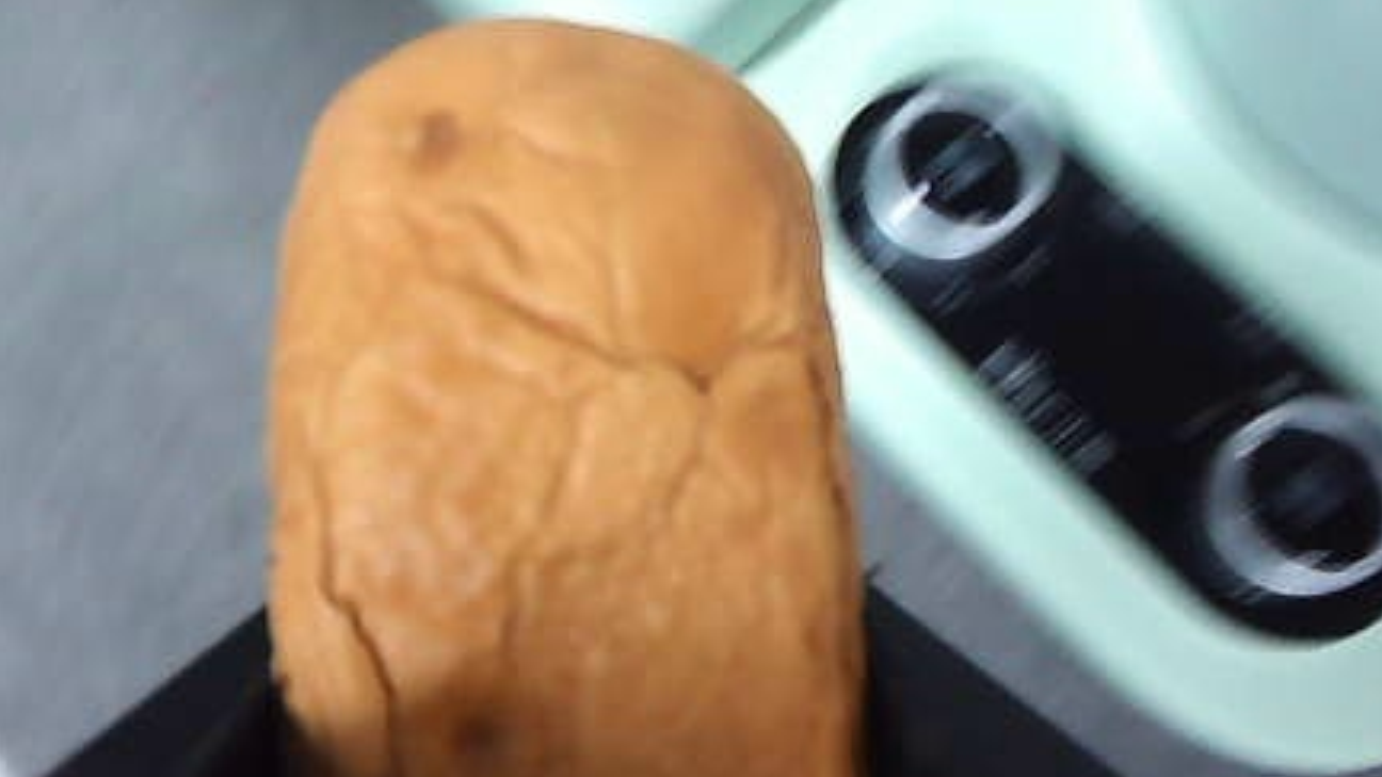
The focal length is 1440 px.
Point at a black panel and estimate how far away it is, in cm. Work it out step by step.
Position in the image: (1137, 366)
Opposite edges: (1048, 449), (1205, 268)
Span in the image = sqrt((1205 - 1048)^2 + (449 - 268)^2) = 240 px
Real span: about 4.7 cm
Distance from the camera = focal length * real span / span in the image = 1440 * 4.7 / 240 = 28.2 cm
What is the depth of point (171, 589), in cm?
36.1
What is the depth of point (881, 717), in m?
0.102
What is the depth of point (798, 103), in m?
0.304
